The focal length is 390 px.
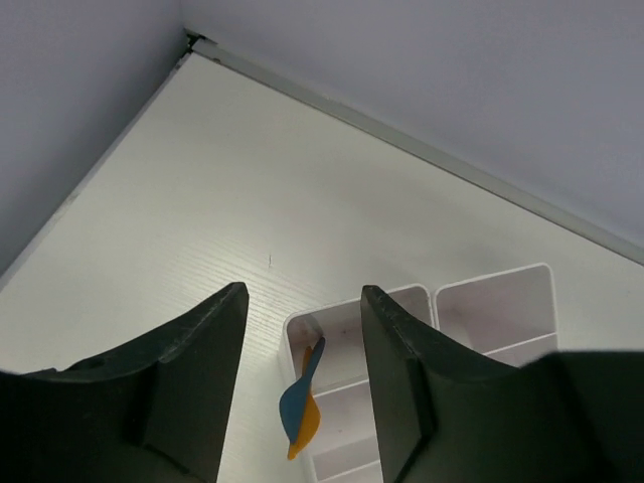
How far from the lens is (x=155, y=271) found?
35.9 cm

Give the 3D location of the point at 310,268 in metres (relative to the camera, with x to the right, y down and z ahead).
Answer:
(-0.008, 0.020, 0.384)

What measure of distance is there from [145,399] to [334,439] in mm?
299

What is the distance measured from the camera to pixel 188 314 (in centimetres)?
11.0

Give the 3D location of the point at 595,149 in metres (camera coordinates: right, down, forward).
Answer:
(0.279, -0.099, 0.392)

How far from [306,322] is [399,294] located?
6.2 centimetres

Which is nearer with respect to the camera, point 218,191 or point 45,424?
point 45,424

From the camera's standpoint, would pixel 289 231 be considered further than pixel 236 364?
Yes

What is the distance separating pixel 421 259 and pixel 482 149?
0.158m

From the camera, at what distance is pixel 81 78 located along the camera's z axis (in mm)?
367

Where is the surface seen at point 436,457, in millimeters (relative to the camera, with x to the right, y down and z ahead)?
(19, 34, 64)

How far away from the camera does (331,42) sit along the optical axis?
1.366 feet

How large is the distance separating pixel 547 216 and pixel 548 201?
24 mm

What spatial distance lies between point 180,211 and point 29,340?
0.543 feet

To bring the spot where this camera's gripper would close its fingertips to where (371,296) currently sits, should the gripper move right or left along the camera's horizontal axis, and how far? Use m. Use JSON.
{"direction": "right", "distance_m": 0.023}

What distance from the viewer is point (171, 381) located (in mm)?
76

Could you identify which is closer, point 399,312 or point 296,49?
point 399,312

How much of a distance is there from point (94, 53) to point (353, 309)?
34.3 cm

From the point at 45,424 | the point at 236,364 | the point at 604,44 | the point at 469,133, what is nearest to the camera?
the point at 45,424

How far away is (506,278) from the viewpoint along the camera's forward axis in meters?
0.273

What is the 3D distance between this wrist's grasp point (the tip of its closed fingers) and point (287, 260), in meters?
0.235

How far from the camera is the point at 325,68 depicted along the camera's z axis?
44.8cm

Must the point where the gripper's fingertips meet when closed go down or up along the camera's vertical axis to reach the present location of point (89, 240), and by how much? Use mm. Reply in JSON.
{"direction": "up", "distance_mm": 23}

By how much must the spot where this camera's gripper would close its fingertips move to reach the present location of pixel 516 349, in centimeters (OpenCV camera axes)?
(14.6, 5.5, 12.7)

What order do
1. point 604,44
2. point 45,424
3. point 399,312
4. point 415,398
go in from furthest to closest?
point 604,44 → point 399,312 → point 415,398 → point 45,424

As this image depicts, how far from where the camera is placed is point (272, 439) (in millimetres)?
324

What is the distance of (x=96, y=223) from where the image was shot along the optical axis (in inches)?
14.42
